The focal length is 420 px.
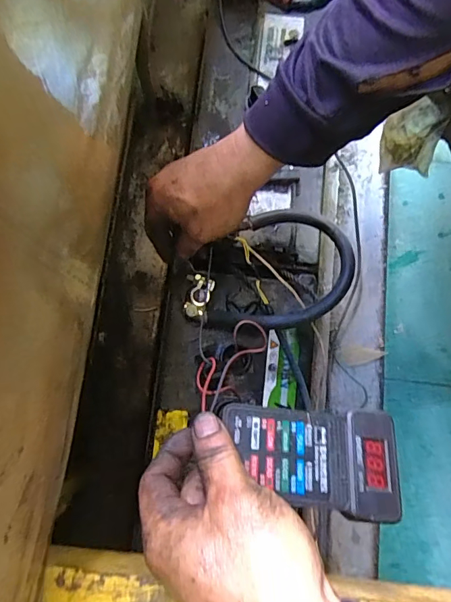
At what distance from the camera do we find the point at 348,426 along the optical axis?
28.2 centimetres

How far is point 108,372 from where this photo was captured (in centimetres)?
51.6

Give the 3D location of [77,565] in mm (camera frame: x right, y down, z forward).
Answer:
(-91, 163, 258)

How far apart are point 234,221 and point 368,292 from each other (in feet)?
0.890

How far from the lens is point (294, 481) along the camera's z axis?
0.859 ft

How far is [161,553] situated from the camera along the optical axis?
0.206 metres

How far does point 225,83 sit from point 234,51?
5.6 cm

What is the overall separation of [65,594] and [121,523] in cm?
21.4

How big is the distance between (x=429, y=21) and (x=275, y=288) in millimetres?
285

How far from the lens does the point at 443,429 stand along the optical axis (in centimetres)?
51.6

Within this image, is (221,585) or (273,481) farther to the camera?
(273,481)

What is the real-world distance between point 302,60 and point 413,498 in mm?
475

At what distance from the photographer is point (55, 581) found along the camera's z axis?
0.252m

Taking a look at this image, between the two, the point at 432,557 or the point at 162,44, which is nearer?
the point at 432,557

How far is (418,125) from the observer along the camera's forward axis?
32.3cm

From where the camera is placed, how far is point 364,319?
54.1cm

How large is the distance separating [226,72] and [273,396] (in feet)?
1.340

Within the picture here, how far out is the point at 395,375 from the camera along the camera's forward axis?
0.525 metres

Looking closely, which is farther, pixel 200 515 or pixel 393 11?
pixel 393 11

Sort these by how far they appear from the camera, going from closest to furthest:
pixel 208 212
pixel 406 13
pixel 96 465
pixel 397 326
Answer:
pixel 406 13, pixel 208 212, pixel 96 465, pixel 397 326

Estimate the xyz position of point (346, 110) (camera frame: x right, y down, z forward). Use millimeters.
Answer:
(81, -128, 284)

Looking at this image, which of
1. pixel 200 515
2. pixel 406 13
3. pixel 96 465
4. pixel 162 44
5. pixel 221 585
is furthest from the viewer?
pixel 162 44

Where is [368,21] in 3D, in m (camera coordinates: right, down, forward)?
(0.088, -0.170, 0.258)
